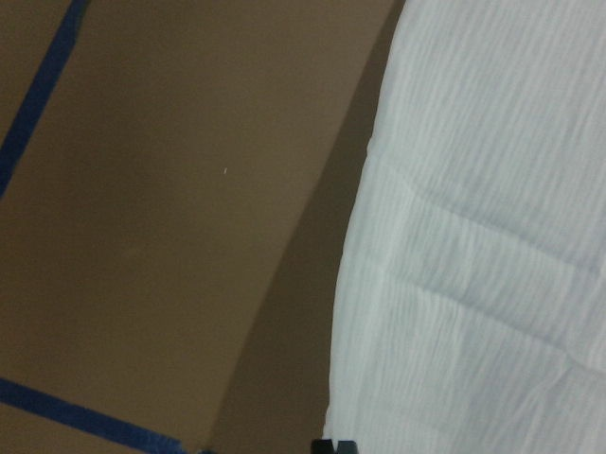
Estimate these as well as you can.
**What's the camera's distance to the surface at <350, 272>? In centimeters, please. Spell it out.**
twenty-one centimetres

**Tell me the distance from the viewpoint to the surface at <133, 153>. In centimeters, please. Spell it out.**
twenty centimetres

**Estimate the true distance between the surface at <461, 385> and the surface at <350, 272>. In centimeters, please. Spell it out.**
eight centimetres

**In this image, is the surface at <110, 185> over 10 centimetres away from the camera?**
yes

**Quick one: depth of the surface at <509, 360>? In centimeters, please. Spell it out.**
twenty-one centimetres

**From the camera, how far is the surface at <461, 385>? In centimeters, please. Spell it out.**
twenty-one centimetres

